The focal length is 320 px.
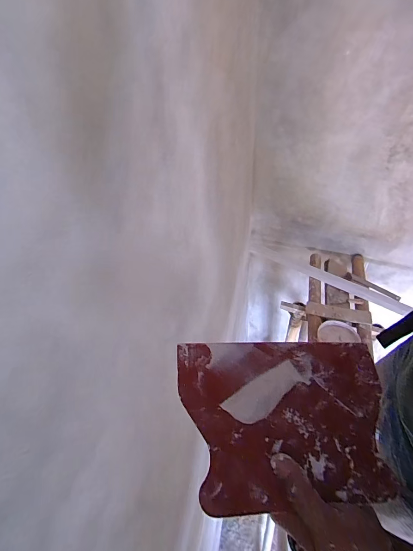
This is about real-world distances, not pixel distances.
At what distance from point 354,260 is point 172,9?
179.9cm

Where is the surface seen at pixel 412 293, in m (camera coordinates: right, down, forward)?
(1.267, 0.109, 1.940)

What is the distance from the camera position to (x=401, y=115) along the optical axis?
4.366 ft

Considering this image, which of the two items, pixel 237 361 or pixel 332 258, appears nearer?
pixel 237 361

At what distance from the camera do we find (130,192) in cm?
36.1

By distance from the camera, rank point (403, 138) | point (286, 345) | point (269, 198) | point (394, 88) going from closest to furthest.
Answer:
1. point (286, 345)
2. point (394, 88)
3. point (403, 138)
4. point (269, 198)

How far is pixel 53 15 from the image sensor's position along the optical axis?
0.224 metres

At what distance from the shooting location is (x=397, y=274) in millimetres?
1921

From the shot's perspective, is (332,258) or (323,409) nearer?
(323,409)

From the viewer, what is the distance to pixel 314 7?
116.2cm

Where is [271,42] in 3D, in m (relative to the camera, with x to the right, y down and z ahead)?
(0.259, -0.925, 1.253)

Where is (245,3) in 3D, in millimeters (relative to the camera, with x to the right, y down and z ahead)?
(147, -1007, 1172)

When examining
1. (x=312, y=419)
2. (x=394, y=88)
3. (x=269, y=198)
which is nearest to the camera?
(x=312, y=419)

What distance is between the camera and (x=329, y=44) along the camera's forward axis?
121.9 centimetres

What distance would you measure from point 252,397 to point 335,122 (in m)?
1.482

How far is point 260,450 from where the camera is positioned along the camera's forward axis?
0.928 ft

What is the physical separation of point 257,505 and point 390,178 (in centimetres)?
168.9

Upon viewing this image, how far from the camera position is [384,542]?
259mm

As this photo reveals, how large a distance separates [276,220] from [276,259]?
0.236 metres

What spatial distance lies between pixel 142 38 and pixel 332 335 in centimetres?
147.8

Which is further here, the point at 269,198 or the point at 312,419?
the point at 269,198

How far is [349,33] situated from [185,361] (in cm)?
142.8

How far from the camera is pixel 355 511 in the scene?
268 millimetres
